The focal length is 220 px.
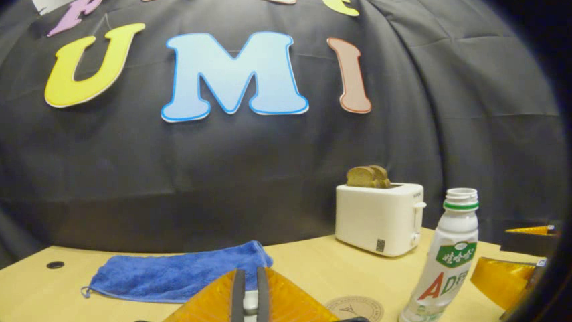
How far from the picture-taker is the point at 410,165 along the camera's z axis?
70.5cm

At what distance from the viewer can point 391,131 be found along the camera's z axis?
75.8cm

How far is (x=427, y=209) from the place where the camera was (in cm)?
63.4

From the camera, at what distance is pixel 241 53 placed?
59.1 cm

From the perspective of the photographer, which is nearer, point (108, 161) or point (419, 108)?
point (108, 161)

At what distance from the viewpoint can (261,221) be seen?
1.973 feet

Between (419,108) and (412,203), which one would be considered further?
(419,108)

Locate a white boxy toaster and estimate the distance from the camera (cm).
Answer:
(378, 217), 45.7 cm

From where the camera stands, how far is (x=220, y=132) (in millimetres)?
563

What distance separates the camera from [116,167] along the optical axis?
45.8 centimetres

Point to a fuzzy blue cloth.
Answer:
[179, 272]

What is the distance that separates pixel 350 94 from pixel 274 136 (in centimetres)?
34.4

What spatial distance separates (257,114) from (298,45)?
1.133ft

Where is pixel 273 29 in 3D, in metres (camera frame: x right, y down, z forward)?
(-0.019, -0.533, 0.638)

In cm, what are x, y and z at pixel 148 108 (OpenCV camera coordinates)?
(-37.3, -17.7, 49.9)

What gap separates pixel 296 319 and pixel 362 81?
0.85m

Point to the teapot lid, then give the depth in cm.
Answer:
(251, 304), 8.3 cm

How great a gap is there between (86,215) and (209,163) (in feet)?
1.42

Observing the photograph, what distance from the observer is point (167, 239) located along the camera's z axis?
510 mm

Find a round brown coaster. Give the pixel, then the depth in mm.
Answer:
(355, 310), 251 mm

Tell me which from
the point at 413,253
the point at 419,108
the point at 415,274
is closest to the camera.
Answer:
the point at 415,274
